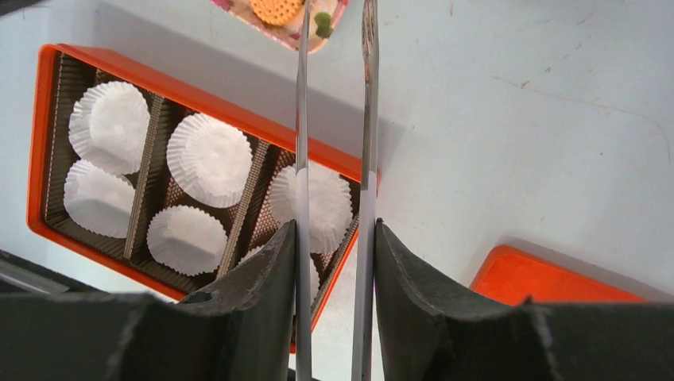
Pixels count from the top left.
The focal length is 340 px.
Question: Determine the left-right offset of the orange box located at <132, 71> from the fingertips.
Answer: 18.2 centimetres to the left

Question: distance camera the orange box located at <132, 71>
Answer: approximately 30.0 centimetres

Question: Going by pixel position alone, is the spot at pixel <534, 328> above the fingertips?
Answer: no

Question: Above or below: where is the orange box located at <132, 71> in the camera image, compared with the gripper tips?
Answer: above

